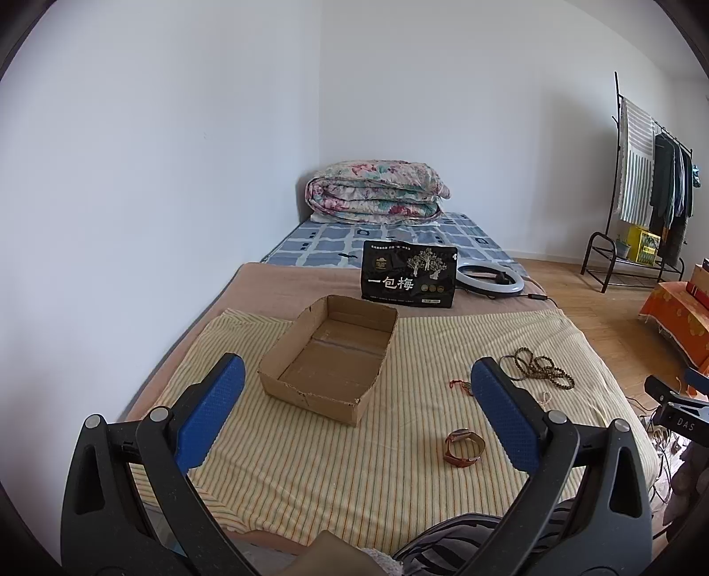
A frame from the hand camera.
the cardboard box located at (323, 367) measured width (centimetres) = 18.4
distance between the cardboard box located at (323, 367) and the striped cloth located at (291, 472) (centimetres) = 20.9
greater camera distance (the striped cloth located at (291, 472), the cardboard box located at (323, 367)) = cardboard box
